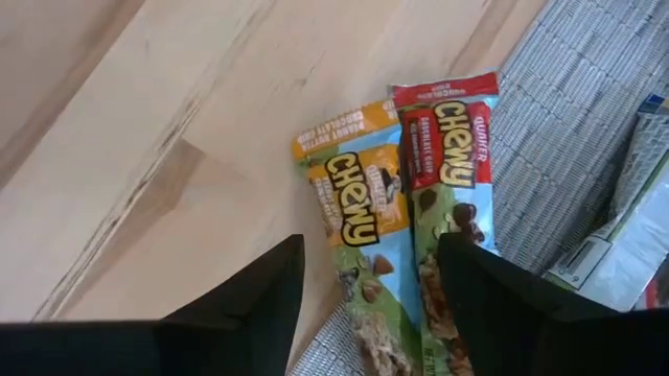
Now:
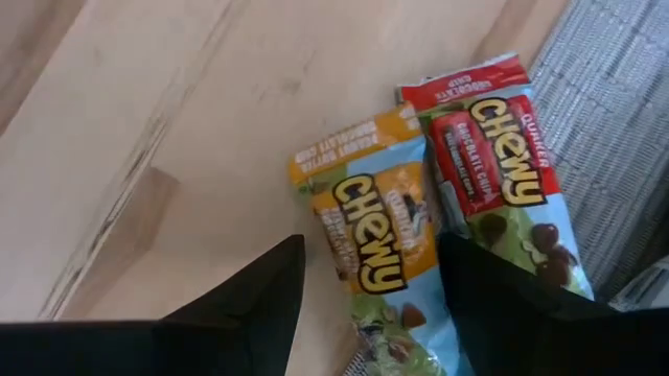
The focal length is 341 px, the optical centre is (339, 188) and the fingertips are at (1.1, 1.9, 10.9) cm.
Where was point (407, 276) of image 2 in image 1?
[379, 233]
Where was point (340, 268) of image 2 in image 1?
[328, 227]
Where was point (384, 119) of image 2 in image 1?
[369, 110]
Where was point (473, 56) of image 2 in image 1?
[449, 66]
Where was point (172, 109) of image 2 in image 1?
[204, 94]
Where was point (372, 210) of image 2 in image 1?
[355, 180]
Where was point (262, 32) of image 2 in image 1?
[280, 39]
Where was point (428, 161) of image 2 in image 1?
[402, 144]
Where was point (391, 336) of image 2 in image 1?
[365, 281]
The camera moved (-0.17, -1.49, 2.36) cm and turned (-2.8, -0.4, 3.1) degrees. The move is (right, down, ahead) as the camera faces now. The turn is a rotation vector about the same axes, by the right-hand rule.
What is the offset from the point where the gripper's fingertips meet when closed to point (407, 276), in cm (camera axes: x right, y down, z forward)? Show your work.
Same point in image 1: (379, 233)
Lens distortion: small
With the camera's turn undone = (379, 233) rotated by (2.8, 0.4, -3.1) degrees = (383, 214)
Parallax in y = 214 − 276 = -62 px
Pixels from centre = 214 − 188 = 26 px
Depth = (focal length × move down − pixels from centre × move ahead) ÷ parallax = (341 × (-1.49) − 26 × 2.36) ÷ (-62) = (-508.09 − 61.36) ÷ (-62) = -569.45 ÷ (-62) = 9.2 cm
Right of the camera = (x − centre x) × depth ÷ focal length = (407 − 339) × 9.2 ÷ 341 = 1.8 cm
Down from the camera = (y − centre y) × depth ÷ focal length = (276 − 188) × 9.2 ÷ 341 = 2.4 cm
From the fingertips = (right, down, depth) − fingertips = (1.8, 2.4, 9.2) − (1.1, 1.9, 10.9) = (0.7, 0.5, -1.7) cm
Between the fingers? yes
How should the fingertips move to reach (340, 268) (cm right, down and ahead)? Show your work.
Same point in image 1: (328, 227)
Lens distortion: small
With the camera's turn undone = (328, 227) rotated by (2.8, 0.4, -3.1) degrees = (332, 211)
Parallax in y = 211 − 268 = -57 px
Pixels from centre = 211 − 188 = 23 px
Depth = (focal length × move down − pixels from centre × move ahead) ÷ parallax = (341 × (-1.49) − 23 × 2.36) ÷ (-57) = (-508.09 − 54.28) ÷ (-57) = -562.37 ÷ (-57) = 9.9 cm
Right of the camera = (x − centre x) × depth ÷ focal length = (340 − 339) × 9.9 ÷ 341 = 0.0 cm
Down from the camera = (y − centre y) × depth ÷ focal length = (268 − 188) × 9.9 ÷ 341 = 2.3 cm
From the fingertips = (right, down, depth) − fingertips = (0.0, 2.3, 9.9) − (1.1, 1.9, 10.9) = (-1.1, 0.4, -1.0) cm
Between the fingers? yes
